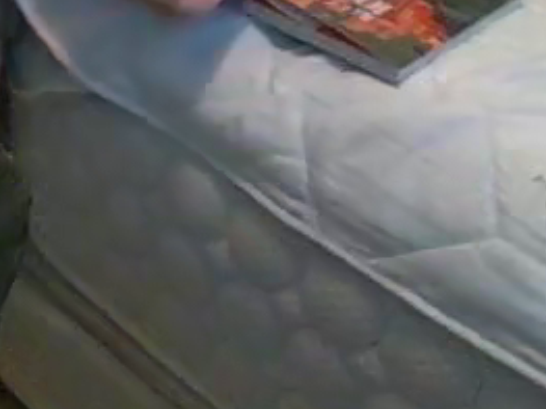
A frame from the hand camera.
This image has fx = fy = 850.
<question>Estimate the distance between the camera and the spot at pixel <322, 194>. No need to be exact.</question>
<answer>23 inches</answer>
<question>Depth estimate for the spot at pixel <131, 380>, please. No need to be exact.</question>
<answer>32 inches</answer>
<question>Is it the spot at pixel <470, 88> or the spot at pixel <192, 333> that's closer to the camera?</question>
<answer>the spot at pixel <470, 88></answer>
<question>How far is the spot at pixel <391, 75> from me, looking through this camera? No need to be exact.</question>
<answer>23 inches</answer>
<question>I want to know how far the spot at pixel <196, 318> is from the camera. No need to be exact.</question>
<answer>28 inches</answer>
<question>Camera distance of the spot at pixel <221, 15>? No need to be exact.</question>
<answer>25 inches</answer>
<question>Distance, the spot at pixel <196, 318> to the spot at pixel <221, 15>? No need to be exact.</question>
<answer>10 inches</answer>
